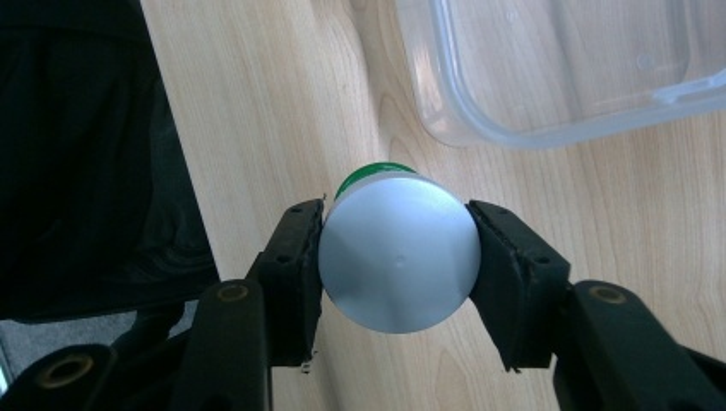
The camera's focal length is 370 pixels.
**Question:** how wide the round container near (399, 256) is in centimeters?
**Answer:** 4cm

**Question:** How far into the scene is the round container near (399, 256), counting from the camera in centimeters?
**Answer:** 9cm

